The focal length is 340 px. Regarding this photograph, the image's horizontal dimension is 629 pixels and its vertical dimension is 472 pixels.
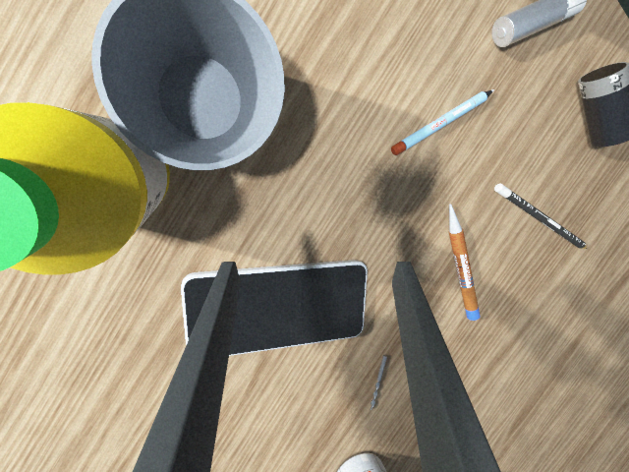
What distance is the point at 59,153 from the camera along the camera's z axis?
108 mm

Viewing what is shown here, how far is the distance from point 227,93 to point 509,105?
0.232 metres

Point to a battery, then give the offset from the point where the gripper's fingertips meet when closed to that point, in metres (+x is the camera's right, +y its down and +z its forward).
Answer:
[533, 20], offset (0.160, -0.173, 0.118)

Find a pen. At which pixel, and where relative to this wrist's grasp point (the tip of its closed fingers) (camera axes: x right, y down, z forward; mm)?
[440,122], offset (98, -102, 133)

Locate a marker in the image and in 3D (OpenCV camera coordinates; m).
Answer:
(463,266), at (0.134, 0.028, 0.302)

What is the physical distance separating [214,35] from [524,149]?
0.272 m

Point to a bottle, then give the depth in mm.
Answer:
(70,189), 107 mm

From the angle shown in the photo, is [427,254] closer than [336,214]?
No

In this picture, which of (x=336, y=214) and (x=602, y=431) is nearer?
(x=336, y=214)

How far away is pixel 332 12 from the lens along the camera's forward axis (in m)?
0.227

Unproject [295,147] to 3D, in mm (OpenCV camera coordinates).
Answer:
(-14, -64, 244)

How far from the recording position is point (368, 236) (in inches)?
11.00

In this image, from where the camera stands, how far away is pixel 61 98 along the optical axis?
0.649 ft

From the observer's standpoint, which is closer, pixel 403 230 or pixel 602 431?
pixel 403 230

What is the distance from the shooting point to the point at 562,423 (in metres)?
0.429

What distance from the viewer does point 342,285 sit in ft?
0.903

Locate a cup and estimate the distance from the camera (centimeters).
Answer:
(189, 79), 21.0 centimeters

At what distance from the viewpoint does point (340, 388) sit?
313 millimetres

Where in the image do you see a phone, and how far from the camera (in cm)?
(287, 304), 26.6 cm

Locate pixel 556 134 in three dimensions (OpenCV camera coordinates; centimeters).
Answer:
(22.1, -9.3, 30.7)

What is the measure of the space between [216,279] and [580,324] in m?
0.444

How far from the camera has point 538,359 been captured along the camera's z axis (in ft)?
1.255

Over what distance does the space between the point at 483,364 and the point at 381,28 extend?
0.336m
